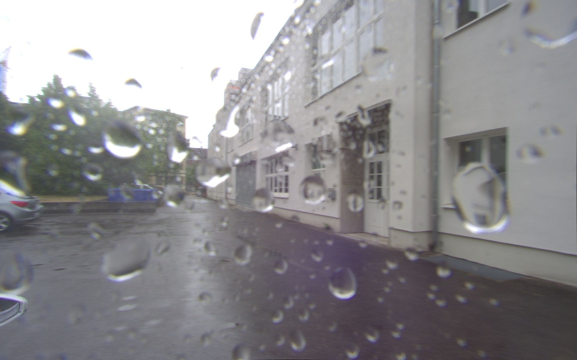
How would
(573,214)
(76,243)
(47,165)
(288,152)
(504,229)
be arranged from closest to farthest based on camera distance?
(573,214), (504,229), (76,243), (288,152), (47,165)

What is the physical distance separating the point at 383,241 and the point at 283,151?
7.50 metres

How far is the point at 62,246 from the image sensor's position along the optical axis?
24.3 feet

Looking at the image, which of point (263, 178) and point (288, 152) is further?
point (263, 178)

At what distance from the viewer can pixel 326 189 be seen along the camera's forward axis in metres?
10.3

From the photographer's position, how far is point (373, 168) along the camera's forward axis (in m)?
9.66

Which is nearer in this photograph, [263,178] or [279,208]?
[279,208]

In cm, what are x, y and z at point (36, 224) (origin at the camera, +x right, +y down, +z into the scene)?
(-953, 143, 1115)

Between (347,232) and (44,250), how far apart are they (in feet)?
26.3

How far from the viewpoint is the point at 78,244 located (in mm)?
7501

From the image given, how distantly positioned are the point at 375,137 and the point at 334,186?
2015 millimetres

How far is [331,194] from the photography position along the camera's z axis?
9.81 meters

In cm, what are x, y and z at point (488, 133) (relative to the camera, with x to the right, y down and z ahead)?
(395, -99, 583)

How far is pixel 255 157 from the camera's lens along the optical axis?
61.8 feet

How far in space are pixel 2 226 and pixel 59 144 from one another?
15.5 m

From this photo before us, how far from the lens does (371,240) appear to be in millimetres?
8350

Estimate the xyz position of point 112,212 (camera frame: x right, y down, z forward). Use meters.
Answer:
(-8.97, 1.35, 15.00)

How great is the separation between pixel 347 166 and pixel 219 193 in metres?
25.6

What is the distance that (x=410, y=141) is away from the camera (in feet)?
22.0

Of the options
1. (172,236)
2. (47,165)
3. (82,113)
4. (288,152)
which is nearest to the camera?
(172,236)

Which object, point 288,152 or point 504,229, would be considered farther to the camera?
point 288,152

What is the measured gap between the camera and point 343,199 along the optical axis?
31.0 feet

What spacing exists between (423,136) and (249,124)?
55.1 feet
